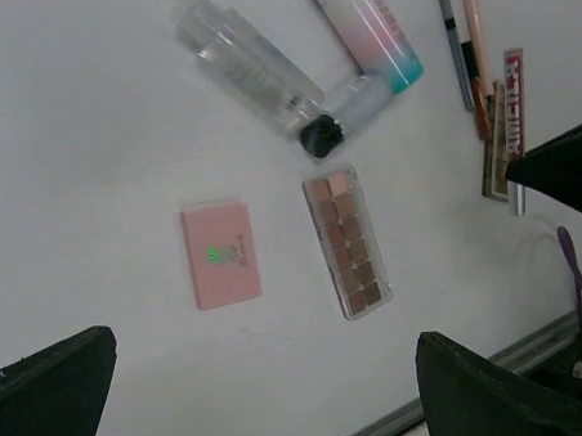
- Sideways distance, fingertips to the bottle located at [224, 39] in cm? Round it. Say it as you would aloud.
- Left three centimetres
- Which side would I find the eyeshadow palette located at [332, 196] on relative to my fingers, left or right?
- Right
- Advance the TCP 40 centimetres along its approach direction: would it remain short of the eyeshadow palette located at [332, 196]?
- No
